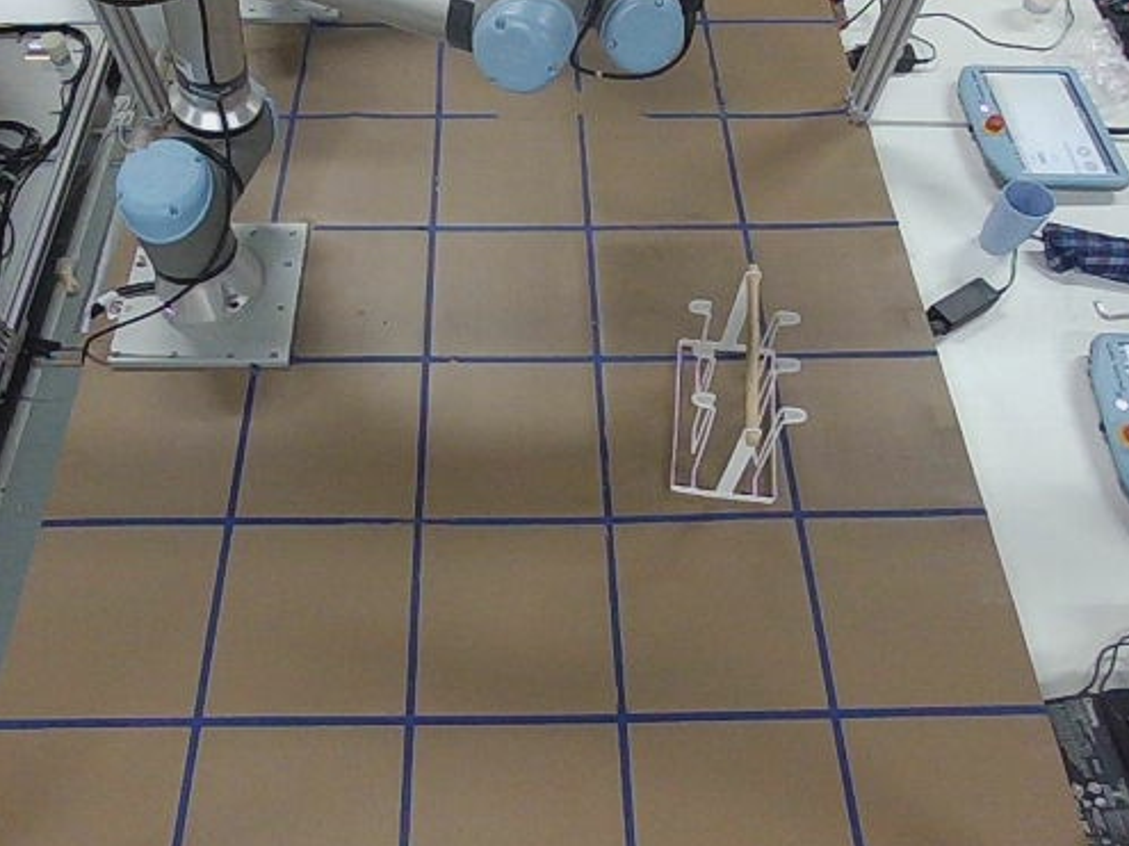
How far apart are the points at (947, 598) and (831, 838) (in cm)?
31.4
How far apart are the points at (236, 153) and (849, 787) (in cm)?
104.6
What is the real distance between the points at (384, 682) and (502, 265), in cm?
62.1
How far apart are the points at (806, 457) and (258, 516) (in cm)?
71.3
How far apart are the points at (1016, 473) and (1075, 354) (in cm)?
23.9
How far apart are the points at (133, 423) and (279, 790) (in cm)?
51.7
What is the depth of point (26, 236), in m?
2.157
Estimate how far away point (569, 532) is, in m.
1.055
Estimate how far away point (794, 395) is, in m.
1.151
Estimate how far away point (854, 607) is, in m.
1.004
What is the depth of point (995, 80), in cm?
152.8
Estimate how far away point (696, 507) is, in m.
1.069
